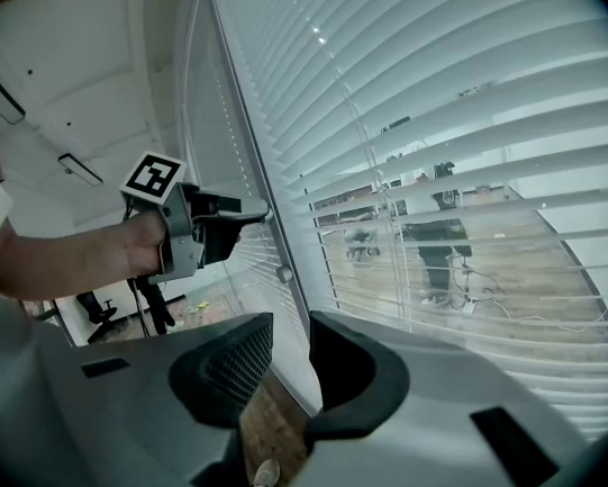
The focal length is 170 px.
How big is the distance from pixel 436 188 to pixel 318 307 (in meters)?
0.258

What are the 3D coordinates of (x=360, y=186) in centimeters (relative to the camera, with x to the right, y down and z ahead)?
(6.0, -6.0, 17.0)

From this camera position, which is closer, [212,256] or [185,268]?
[185,268]

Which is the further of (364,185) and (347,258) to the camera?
(347,258)

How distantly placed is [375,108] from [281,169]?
6.71 inches

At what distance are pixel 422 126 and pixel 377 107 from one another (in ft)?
0.147

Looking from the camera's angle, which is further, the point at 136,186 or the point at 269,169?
the point at 269,169

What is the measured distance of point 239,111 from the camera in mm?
242

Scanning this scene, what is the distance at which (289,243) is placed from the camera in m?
0.284

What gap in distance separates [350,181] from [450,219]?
0.105 metres

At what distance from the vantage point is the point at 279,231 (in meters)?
0.280

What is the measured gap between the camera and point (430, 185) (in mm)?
115

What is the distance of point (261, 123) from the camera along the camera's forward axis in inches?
9.53

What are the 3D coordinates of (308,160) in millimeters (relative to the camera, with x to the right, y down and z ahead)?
(7, -111, 210)

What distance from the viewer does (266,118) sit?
235mm

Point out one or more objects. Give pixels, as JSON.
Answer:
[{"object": "bare forearm", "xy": [60, 260]}]

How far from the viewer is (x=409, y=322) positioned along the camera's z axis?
0.173m

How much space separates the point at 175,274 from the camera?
17.6cm
